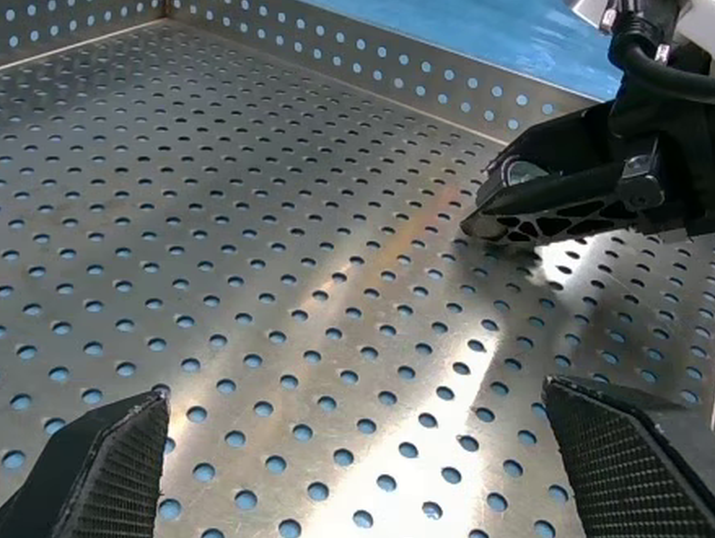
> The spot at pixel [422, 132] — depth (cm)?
37.0 cm
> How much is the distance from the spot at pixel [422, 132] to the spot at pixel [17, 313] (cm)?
24.1 cm
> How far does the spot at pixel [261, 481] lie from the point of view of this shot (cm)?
17.4 cm
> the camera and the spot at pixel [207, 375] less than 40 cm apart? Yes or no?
Yes
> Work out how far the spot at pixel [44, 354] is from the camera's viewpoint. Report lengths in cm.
19.5 cm
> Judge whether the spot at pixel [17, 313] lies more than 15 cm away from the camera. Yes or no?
Yes
